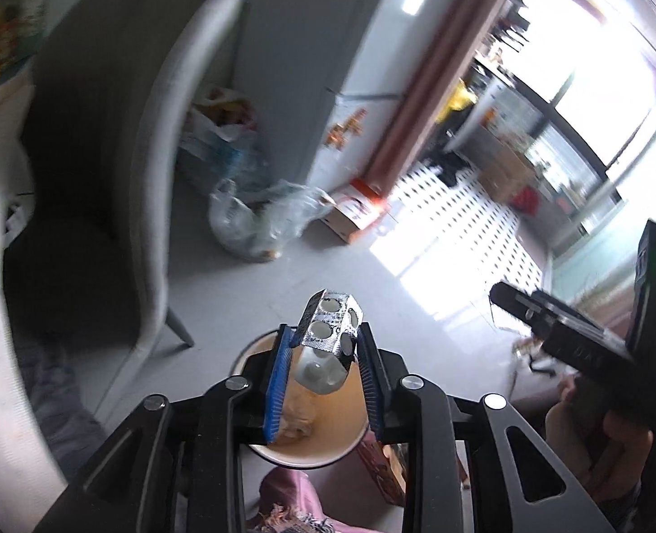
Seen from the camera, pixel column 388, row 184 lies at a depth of 1.209 m.
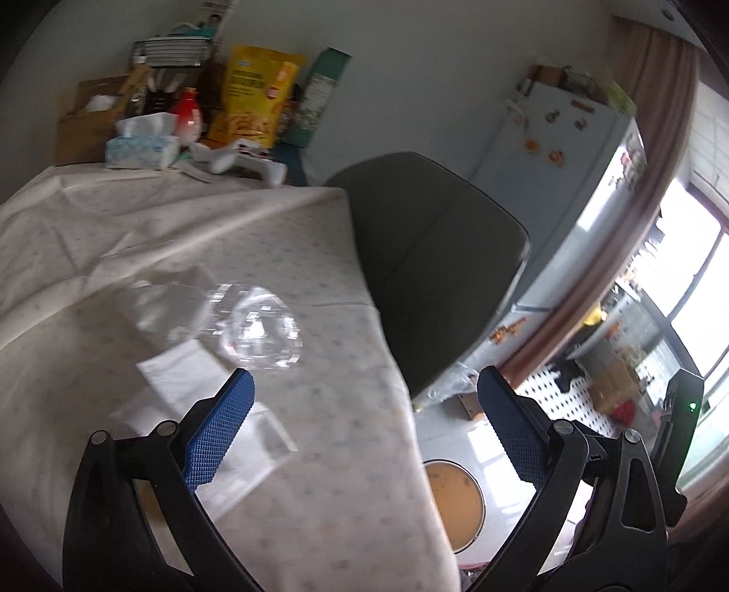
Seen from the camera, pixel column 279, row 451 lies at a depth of 0.170 m.
